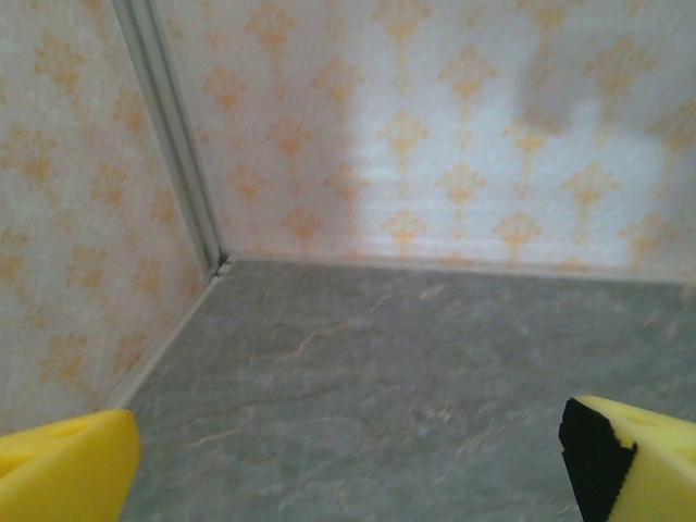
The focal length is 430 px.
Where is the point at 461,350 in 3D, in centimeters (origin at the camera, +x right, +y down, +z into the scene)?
(11.9, 8.8, 42.6)

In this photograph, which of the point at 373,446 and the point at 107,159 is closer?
the point at 373,446

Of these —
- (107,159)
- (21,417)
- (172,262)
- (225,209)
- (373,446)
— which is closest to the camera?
(373,446)

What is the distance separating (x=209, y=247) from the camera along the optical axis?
634 millimetres

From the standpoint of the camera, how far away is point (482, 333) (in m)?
0.442

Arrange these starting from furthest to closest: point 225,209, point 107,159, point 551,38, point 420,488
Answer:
point 225,209 > point 107,159 > point 551,38 > point 420,488

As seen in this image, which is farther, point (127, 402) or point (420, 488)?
point (127, 402)

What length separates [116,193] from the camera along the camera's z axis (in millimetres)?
478

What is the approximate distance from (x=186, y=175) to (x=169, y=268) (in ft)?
0.414

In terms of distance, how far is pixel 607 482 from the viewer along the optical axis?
0.077m

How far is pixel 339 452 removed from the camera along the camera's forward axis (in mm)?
346

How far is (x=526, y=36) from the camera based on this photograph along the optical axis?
42.1 cm

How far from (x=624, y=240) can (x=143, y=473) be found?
56.3cm

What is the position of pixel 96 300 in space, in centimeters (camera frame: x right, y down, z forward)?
(-26.5, 4.2, 45.7)

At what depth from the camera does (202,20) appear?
1.588 feet

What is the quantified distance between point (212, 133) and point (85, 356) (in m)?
0.307

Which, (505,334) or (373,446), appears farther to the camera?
(505,334)

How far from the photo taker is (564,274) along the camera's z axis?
51.2cm

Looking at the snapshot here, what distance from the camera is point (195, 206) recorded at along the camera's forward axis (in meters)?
0.594

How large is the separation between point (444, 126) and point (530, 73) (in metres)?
0.100

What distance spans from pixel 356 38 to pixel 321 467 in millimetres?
422

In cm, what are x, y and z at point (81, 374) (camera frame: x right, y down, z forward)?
(-27.3, 11.7, 44.2)

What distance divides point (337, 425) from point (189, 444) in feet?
0.421
